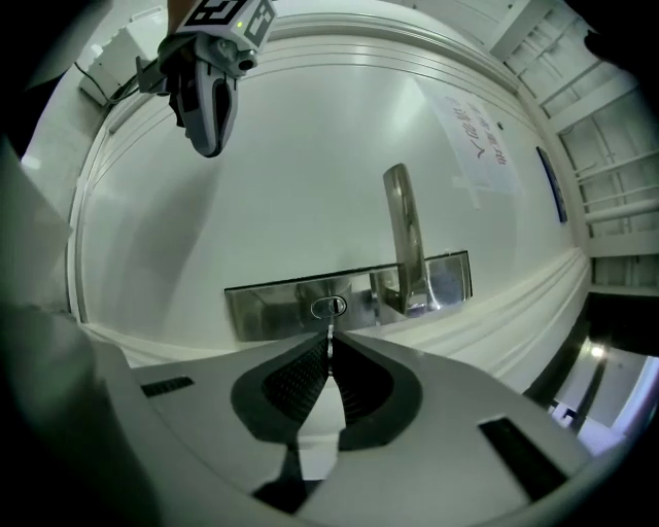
[INFO] viewer distance to the single oval keyhole at (327,306): 16.6 centimeters
[INFO] depth of the point at (430,327): 16.4 centimeters
[INFO] distance from the single oval keyhole at (327,306) to the point at (430,327): 13.1 centimeters
[INFO] Euclidean distance the point at (306,192) to the point at (316,151): 6.5 centimeters
